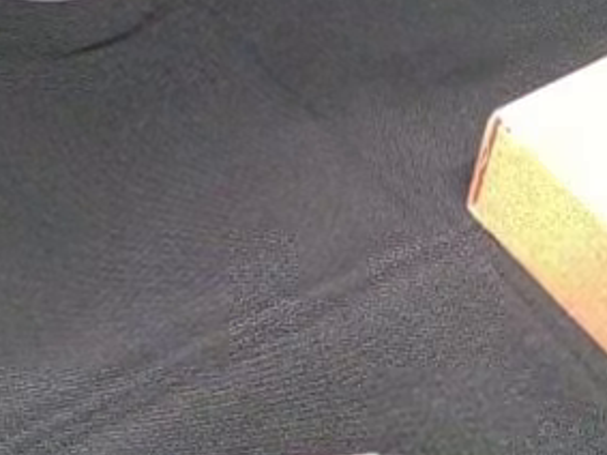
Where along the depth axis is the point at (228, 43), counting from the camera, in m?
0.303 m
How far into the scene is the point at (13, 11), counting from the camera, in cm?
30.8 cm
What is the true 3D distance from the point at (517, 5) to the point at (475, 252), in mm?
123 mm
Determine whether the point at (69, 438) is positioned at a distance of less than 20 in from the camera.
Yes
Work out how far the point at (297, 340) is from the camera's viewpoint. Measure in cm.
23.1 cm
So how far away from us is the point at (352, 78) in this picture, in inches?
11.7 in
